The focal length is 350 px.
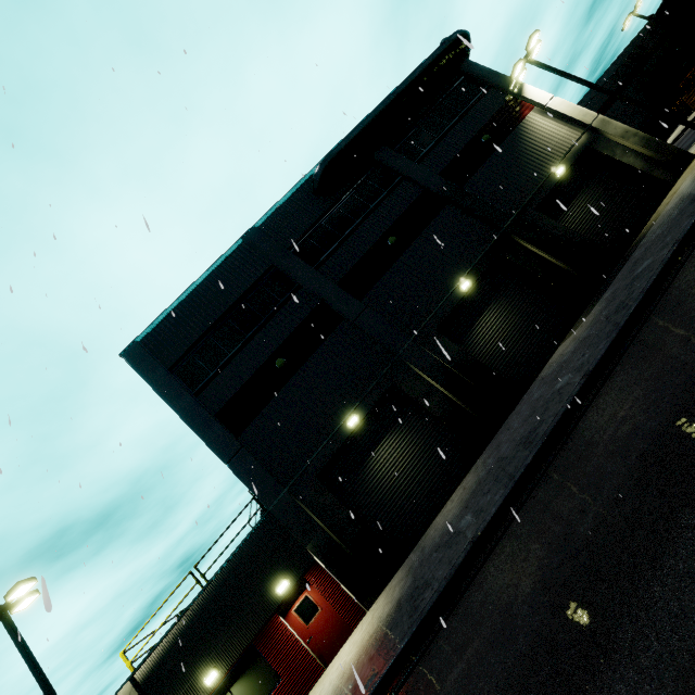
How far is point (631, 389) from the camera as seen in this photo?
6934 mm

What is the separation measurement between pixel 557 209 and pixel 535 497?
1538 cm

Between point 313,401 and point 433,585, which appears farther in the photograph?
point 313,401

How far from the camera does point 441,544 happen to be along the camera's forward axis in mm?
9914

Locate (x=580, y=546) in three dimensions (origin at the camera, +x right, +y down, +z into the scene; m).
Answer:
(3.36, 2.88, 5.02)

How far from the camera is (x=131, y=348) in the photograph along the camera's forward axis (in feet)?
53.3

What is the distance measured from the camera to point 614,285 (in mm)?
13234

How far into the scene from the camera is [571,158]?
17.6 metres

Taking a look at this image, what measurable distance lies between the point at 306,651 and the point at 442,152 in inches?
898

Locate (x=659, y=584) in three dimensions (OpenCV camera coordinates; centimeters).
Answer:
(317, 241, 353)

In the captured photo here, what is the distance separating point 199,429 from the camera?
1466cm

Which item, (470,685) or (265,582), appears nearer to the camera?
(470,685)

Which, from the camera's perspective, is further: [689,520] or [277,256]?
[277,256]

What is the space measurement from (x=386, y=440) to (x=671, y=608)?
11.3m

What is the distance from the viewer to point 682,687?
2760 mm

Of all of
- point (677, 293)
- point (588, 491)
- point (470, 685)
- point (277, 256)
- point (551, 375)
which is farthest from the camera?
point (277, 256)

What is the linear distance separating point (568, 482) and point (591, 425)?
159 cm

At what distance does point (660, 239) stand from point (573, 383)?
22.6 ft

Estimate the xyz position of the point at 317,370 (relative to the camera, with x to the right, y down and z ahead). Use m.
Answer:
(-1.31, 1.02, 15.23)

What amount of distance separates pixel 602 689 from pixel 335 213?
59.7 ft

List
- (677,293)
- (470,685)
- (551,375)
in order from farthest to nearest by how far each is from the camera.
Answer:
(551,375) → (677,293) → (470,685)

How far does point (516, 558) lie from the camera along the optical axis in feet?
20.9

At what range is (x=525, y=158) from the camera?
705 inches
